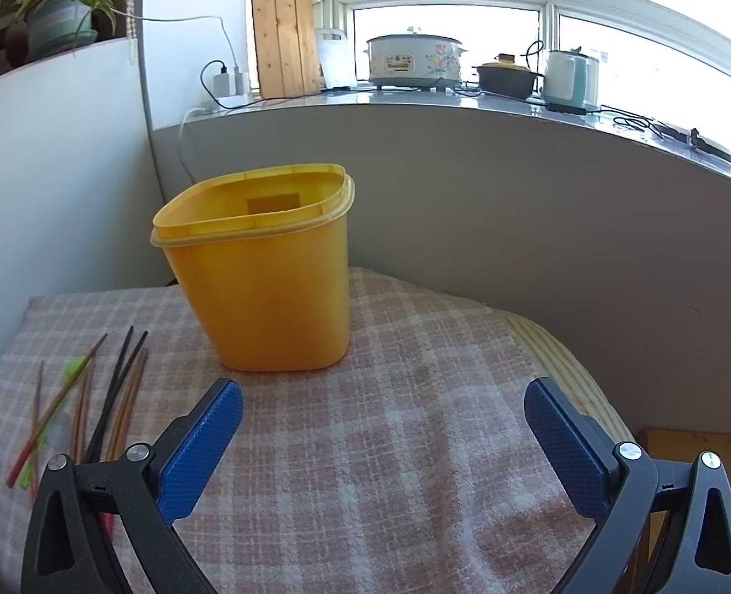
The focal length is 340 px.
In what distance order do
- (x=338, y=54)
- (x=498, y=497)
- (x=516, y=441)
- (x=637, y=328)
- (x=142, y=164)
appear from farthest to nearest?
(x=338, y=54)
(x=142, y=164)
(x=637, y=328)
(x=516, y=441)
(x=498, y=497)

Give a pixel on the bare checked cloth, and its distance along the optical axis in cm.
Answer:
(391, 444), 20.6 cm

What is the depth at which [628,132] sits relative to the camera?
0.867 feet

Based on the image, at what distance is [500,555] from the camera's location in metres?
0.13

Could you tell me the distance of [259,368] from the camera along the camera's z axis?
26.0 centimetres

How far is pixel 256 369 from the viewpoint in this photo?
26.1 centimetres

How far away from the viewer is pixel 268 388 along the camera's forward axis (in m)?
0.25

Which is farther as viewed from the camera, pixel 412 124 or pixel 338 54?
pixel 338 54

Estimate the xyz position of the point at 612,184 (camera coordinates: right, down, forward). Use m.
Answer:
(0.242, -0.109, 0.252)

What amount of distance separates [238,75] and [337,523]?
74.9 cm

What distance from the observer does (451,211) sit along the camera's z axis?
1.140 feet

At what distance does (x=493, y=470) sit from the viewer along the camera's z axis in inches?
6.65

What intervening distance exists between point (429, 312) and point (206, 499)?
0.799ft

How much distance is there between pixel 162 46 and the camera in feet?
1.35

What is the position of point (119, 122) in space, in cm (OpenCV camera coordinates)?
(-43.9, -29.8, 41.3)

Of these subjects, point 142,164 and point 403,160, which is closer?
point 403,160

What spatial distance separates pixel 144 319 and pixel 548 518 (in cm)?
41.1

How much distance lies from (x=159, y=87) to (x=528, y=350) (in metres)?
0.71
